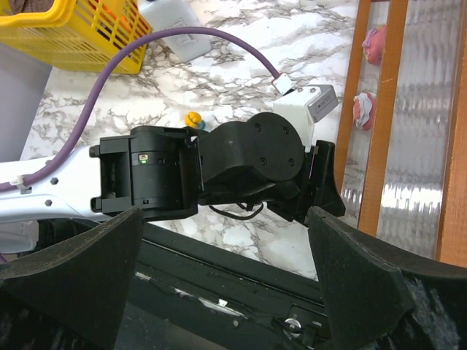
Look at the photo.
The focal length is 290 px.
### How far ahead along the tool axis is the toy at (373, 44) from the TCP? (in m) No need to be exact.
0.36 meters

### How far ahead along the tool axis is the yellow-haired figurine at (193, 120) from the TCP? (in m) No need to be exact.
0.35 meters

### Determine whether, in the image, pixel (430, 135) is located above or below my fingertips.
above

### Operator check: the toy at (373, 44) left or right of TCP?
right

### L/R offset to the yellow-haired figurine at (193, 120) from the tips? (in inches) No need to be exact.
3 inches to the left

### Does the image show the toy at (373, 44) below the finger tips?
no

